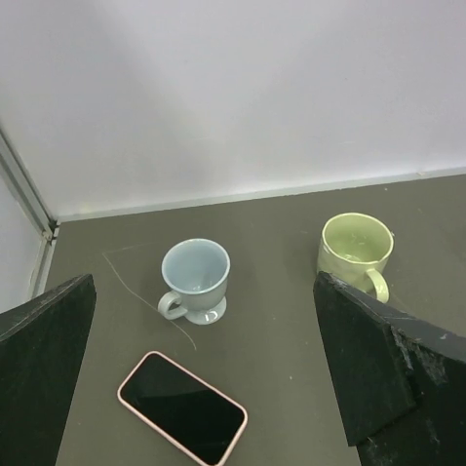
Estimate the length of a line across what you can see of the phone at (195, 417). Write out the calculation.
Physical size ≈ 15.2 cm
Edge pixels: (131, 371), (234, 445)
Size in the image = √((234 - 131)² + (445 - 371)²) = 127 px
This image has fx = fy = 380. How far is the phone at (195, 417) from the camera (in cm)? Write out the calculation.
Depth = focal length × physical size / size in the image = 380 × 15.2 / 127 = 45.5 cm
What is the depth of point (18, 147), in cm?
62.1
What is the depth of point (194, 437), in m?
0.42
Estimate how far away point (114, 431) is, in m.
0.45
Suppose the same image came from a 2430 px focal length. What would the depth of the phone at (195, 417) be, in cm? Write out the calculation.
Depth = focal length × physical size / size in the image = 2430 × 15.2 / 127 = 290.8 cm
